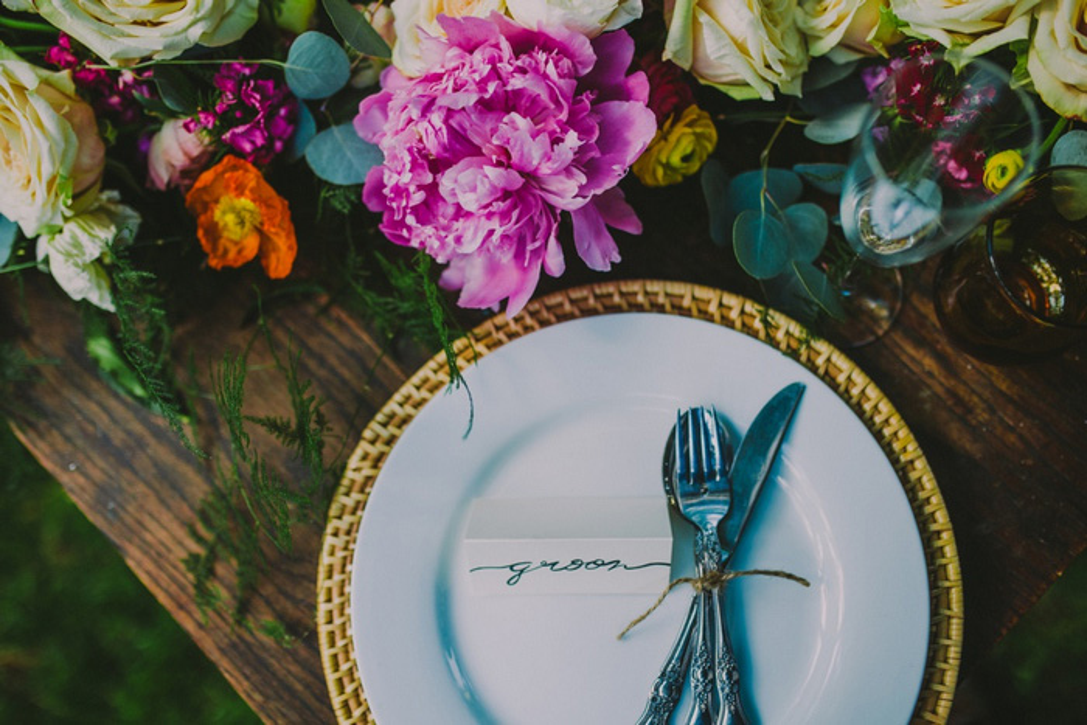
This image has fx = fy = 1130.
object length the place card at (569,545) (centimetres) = 10
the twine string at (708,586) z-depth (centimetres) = 53
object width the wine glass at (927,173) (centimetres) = 7
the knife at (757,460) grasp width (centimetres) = 2
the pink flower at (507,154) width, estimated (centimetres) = 13
